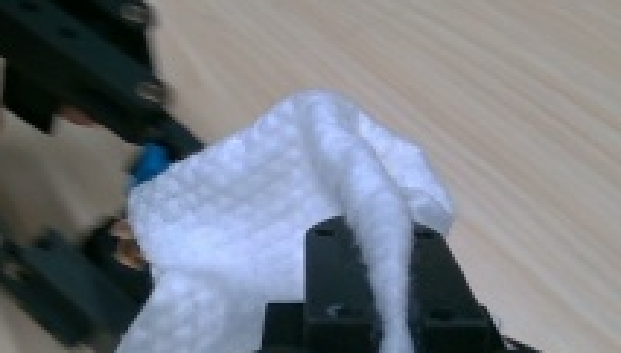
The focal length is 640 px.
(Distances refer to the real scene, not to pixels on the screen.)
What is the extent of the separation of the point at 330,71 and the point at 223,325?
0.184 metres

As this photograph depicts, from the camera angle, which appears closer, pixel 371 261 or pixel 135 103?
pixel 371 261

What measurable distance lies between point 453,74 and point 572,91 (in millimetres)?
49

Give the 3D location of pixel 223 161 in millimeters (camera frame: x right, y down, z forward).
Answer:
(-18, -3, 131)

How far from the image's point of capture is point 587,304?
0.190 metres

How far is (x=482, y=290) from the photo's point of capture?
0.194 meters

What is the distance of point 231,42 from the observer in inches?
11.49

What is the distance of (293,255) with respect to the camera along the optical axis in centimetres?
11.8

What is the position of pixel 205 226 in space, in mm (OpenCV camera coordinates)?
(-21, 10, 126)

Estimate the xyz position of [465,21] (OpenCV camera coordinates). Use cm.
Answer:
(7.2, -7.2, 30.1)

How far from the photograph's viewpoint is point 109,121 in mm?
163

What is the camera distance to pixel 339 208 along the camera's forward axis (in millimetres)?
116

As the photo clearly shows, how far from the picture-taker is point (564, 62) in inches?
10.90

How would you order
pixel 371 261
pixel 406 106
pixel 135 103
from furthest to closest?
pixel 406 106
pixel 135 103
pixel 371 261

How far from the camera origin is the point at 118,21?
0.532 ft

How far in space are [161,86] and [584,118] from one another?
0.171m

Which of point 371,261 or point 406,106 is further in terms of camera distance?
point 406,106

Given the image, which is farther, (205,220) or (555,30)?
(555,30)

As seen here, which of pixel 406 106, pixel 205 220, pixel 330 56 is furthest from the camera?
pixel 330 56

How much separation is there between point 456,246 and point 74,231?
12.8 cm

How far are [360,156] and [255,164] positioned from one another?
0.082ft

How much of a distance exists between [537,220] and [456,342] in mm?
152

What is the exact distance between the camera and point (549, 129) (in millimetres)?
247
